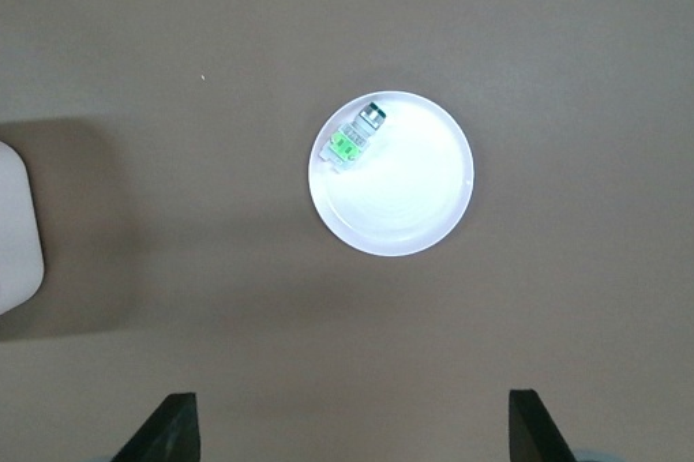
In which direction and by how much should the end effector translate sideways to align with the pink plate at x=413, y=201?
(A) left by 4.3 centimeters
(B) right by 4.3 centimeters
B
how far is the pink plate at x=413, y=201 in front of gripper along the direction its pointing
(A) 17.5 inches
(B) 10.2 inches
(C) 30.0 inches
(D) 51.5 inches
A
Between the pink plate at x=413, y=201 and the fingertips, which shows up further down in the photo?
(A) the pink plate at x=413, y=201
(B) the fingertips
B
